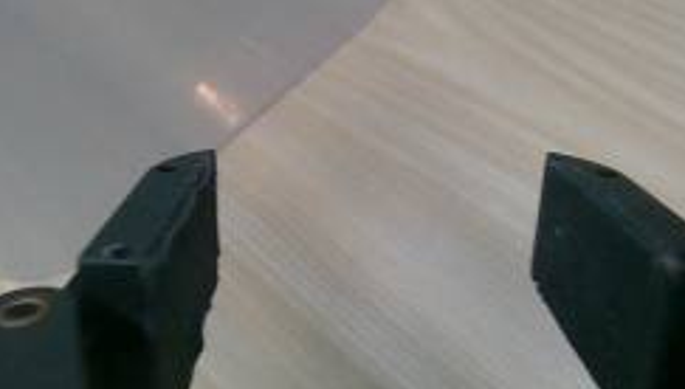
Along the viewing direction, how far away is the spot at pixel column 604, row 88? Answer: 0.203 m
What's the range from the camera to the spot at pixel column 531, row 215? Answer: 0.179 m
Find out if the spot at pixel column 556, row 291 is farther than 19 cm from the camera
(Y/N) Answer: N
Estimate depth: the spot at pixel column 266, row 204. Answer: 0.183 m
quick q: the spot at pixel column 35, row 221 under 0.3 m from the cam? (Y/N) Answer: Y
